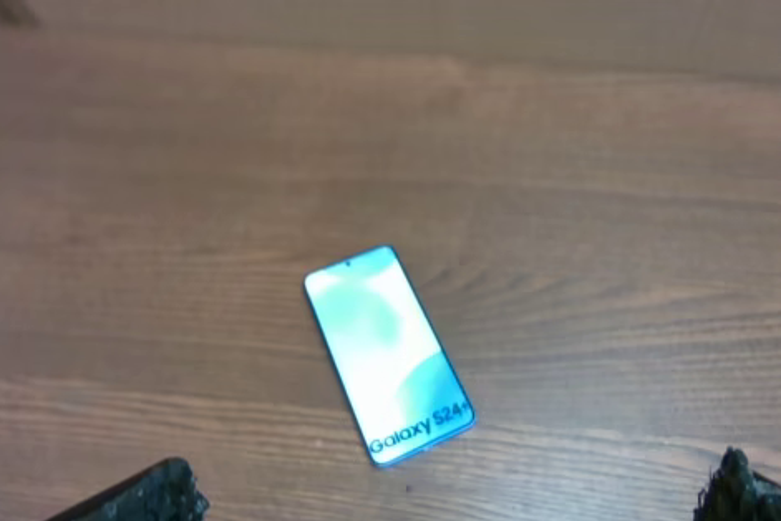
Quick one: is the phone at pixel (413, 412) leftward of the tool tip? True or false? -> True.
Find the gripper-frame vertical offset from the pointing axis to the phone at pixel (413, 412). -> Down 15.4 centimetres.
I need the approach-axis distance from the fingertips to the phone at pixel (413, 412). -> 22.0 centimetres.
